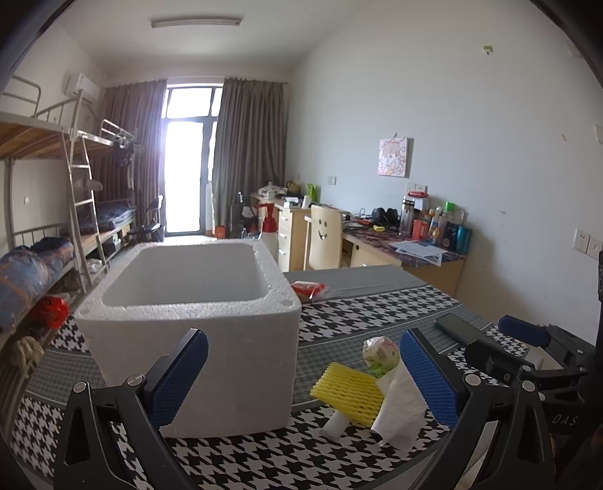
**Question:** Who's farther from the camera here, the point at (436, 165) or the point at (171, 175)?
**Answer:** the point at (171, 175)

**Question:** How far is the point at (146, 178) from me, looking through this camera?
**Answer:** 2.81 m

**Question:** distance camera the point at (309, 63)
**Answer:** 2.49 m

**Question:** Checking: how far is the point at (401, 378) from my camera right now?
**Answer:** 0.22 m

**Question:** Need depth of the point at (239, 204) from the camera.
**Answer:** 3.22 m

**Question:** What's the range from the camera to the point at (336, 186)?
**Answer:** 2.28 m

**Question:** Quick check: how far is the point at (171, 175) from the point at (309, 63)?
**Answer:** 2.77 m

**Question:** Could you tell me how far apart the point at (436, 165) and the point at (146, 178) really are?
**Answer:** 3.70 m

